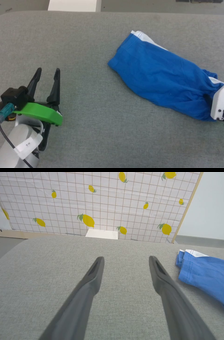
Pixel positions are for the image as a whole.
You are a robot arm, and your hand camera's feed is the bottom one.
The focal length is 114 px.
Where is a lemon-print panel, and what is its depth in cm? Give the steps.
Pixel: (89, 202)
Edge pixels: (1, 207), (187, 207)
Apparent size = 187 - 1 = 186 px
Actual size: about 124.5 cm
Distance = focal length * actual size / apparent size = 114 * 124.5 / 186 = 76.3 cm
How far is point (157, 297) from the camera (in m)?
0.20
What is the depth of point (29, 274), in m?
0.22
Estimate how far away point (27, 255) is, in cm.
26.4
